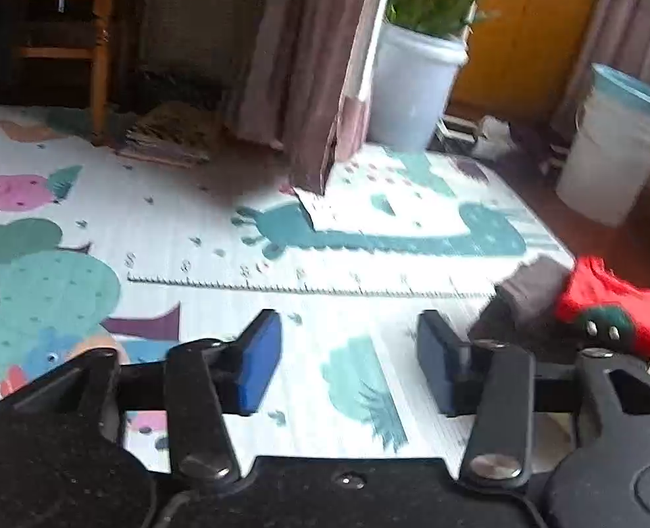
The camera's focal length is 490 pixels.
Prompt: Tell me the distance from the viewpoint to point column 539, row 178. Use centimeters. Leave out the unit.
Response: 158.8

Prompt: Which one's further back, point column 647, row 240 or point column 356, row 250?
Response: point column 647, row 240

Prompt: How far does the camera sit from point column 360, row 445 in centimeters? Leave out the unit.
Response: 61.2

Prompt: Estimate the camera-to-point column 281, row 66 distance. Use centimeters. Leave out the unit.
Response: 100.1

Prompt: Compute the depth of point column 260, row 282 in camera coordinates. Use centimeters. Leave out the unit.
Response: 83.2

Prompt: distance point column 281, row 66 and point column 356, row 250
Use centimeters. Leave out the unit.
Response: 43.2

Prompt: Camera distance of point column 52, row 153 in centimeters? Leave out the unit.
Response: 99.3

